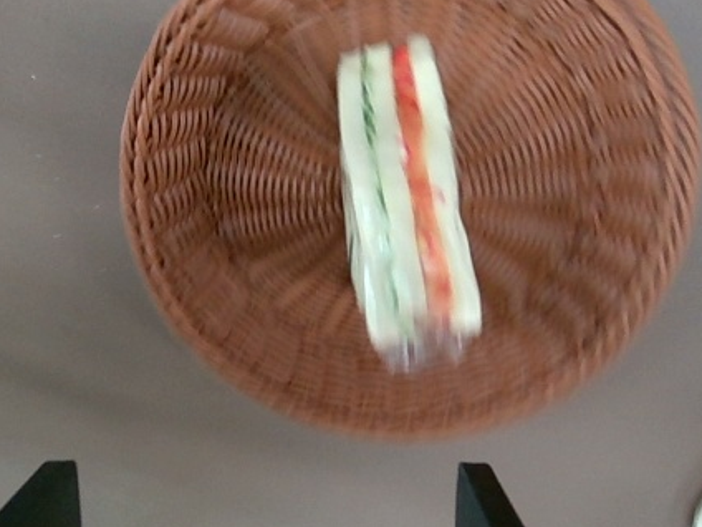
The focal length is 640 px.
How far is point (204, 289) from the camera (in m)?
0.38
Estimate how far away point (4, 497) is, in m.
0.51
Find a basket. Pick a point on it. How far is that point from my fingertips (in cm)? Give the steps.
Where the fingertips would meet: pixel (273, 471), depth ≈ 16.3 cm
Basket: pixel (202, 191), depth ≈ 37.9 cm
Ahead = object depth - fingertip depth = 37.9 - 16.3 = 21.6 cm
Right of the fingertips ≈ -5.7 cm
Down from the fingertips ≈ -9.6 cm
Straight-line distance = sqrt(ahead^2 + right^2 + down^2) = sqrt(21.6^2 + (-5.7)^2 + (-9.6)^2) = 24.3 cm
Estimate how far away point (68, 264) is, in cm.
42.1
